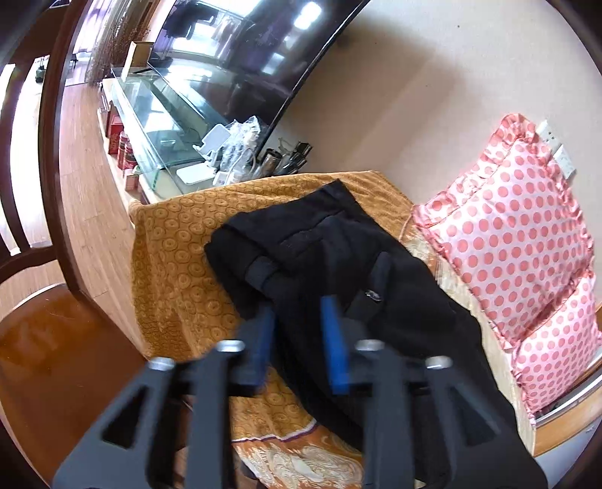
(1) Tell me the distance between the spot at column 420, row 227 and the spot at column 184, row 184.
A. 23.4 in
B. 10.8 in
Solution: A
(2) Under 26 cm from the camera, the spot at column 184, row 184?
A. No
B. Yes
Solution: A
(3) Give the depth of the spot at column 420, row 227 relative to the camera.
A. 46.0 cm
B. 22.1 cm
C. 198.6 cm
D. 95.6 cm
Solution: A
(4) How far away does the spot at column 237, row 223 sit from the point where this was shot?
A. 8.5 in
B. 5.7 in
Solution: B
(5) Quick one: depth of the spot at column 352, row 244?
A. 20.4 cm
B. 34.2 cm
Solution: A
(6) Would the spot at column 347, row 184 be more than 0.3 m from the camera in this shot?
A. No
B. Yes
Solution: B
